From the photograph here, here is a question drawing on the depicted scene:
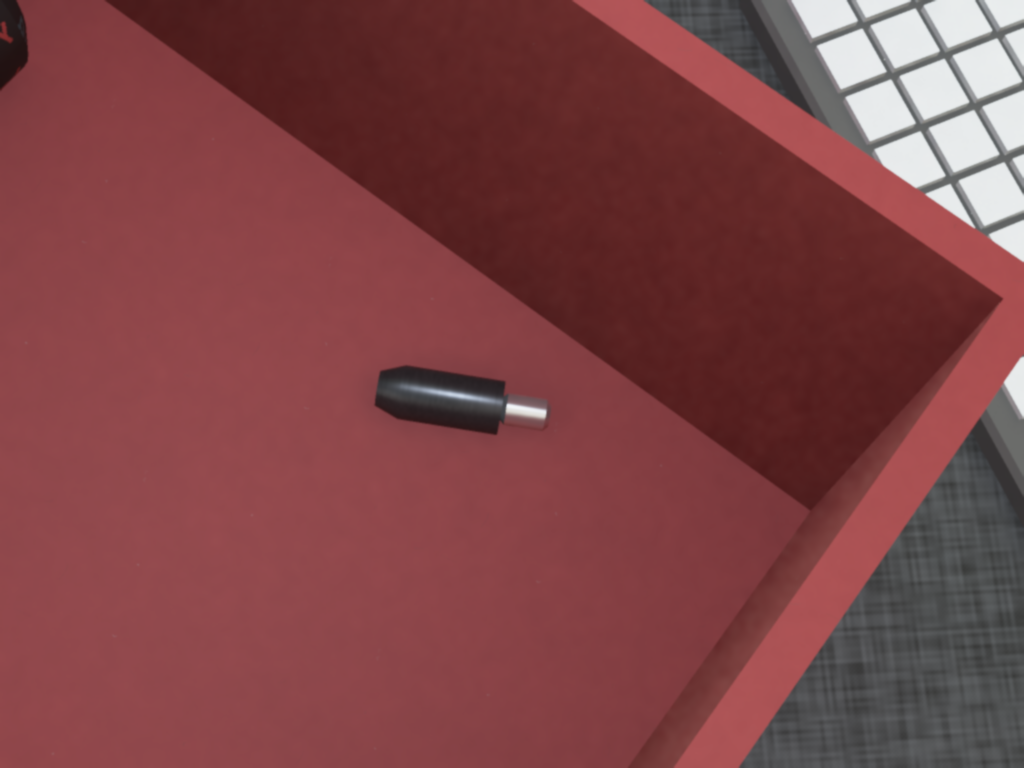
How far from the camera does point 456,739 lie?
490 mm

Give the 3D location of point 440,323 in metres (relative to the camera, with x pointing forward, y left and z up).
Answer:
(0.529, 0.021, 0.018)

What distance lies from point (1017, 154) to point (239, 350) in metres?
0.24

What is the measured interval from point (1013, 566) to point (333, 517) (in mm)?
197

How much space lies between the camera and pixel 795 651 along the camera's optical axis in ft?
1.10

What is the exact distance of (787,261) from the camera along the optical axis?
1.336ft

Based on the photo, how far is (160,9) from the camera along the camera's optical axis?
0.53 meters

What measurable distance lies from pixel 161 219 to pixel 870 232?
0.786 feet

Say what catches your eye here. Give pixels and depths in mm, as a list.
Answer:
- plug (457, 401): 505 mm

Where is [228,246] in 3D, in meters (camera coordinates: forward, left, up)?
(0.532, 0.084, 0.041)

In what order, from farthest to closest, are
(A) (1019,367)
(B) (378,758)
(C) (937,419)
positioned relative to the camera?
(A) (1019,367) > (B) (378,758) > (C) (937,419)

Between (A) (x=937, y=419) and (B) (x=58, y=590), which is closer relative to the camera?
(A) (x=937, y=419)

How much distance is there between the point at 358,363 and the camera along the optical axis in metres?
0.52

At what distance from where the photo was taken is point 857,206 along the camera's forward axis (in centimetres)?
36.9

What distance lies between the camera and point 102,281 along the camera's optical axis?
525 mm

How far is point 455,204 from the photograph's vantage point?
1.658 feet

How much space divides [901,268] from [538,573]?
0.552 feet

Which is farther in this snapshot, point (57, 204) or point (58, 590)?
point (57, 204)
